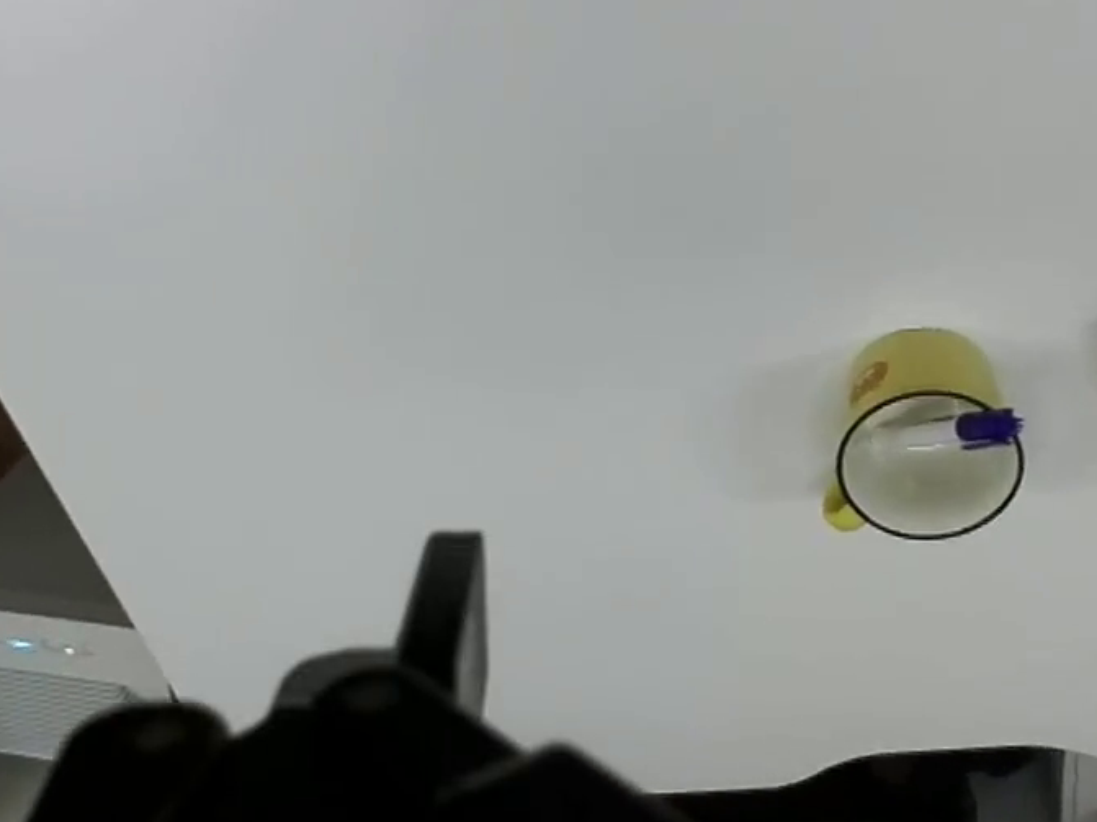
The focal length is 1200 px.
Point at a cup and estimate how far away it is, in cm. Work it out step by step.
Location: (934, 495)
Opposite edges: (913, 538), (955, 332)
Size in pixels = √((955 - 913)² + (538 - 332)²) = 210 px
Physical size ≈ 12.0 cm
Distance from the camera = focal length × physical size / size in pixels = 1200 × 12.0 / 210 = 68.6 cm
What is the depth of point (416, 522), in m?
0.84
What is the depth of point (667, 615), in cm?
84.8
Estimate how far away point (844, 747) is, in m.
0.89
